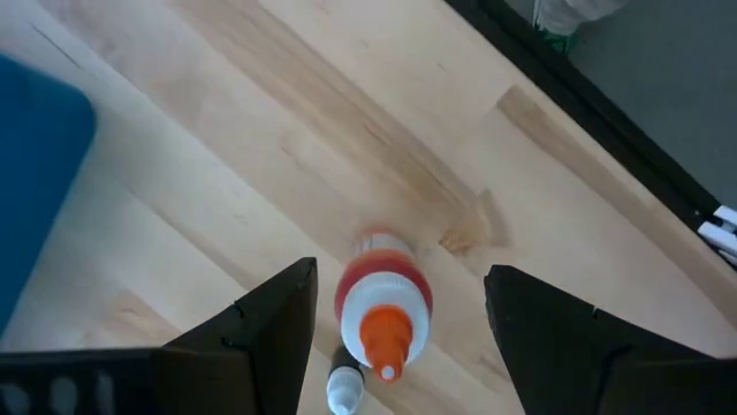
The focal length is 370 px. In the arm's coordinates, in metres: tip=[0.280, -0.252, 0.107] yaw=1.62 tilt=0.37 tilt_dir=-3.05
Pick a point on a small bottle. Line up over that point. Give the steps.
Small bottle: at (382, 294)
Spot straight below the gripper: (405, 274)
Gap right in the image: about -0.007 m
Gap up in the image: about -0.006 m
Image right, in the arm's axes = (cos(yaw), sin(yaw)) = (cos(1.62), sin(1.62)) = (-0.049, 0.999)
Image up, in the arm's axes = (-sin(yaw), cos(yaw)) = (-0.999, -0.049)
Move = gap right * image right + gap up * image up = -0.007 * (-0.049, 0.999) + (-0.006) * (-0.999, -0.049) = (0.006, -0.007) m
New position = tip + move = (0.280, -0.252) + (0.006, -0.007) = (0.286, -0.259) m
Length of the move = sqrt(0.006^2 + (-0.007)^2) = 0.009 m
Already lined up (within 0.02 m)? 0.009 < 0.02, so yes
